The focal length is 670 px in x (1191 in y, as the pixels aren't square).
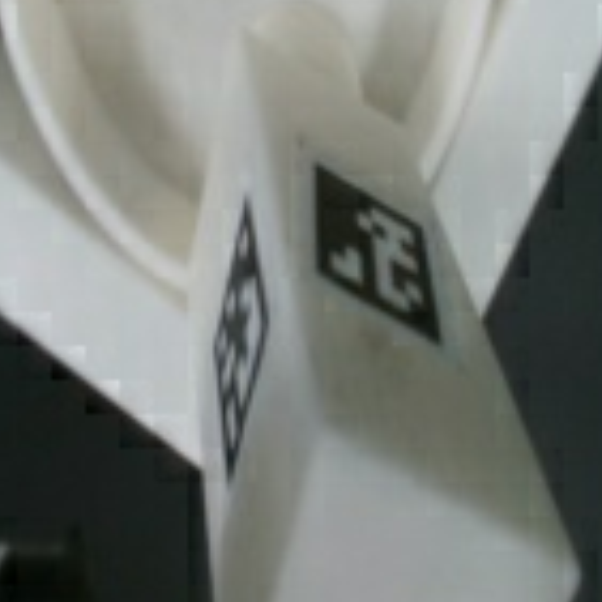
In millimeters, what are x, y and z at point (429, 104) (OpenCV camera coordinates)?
(28, -24, 147)

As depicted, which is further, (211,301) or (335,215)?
(211,301)

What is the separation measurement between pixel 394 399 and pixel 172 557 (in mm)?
141

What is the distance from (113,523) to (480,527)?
0.15 m

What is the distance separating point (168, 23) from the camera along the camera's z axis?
6.11 inches

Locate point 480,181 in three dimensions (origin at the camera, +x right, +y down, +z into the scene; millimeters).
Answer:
(39, -15, 144)

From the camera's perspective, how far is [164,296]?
153 mm

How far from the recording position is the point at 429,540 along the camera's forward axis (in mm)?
81

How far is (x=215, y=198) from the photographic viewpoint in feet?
0.42

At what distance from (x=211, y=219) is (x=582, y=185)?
10.4cm

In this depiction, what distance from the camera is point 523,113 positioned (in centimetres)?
13.9

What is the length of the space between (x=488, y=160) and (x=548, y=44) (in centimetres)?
1.8

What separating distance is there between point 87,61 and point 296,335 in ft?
0.30

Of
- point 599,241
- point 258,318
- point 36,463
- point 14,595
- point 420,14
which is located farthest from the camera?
point 36,463

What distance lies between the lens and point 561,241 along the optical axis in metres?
0.18

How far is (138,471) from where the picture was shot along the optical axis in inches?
7.95

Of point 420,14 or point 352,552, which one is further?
point 420,14

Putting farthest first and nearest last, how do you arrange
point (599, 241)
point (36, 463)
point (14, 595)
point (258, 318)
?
point (36, 463) → point (599, 241) → point (258, 318) → point (14, 595)

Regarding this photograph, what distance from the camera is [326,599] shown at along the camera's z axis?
0.08 m

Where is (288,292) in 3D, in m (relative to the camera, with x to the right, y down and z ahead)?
(-0.002, -0.001, 0.089)

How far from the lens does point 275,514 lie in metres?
0.09

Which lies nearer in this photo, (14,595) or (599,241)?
(14,595)
